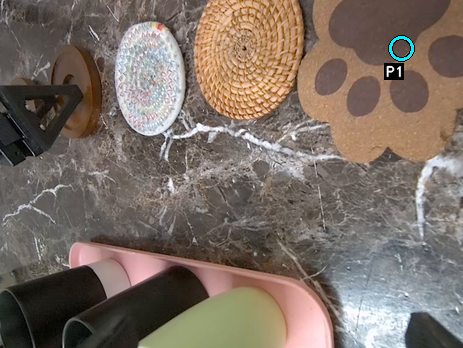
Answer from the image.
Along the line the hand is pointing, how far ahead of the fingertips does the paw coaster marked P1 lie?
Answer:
12.0 cm
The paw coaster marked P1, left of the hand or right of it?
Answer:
Right
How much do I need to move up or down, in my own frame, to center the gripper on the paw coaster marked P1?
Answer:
7.1 cm up
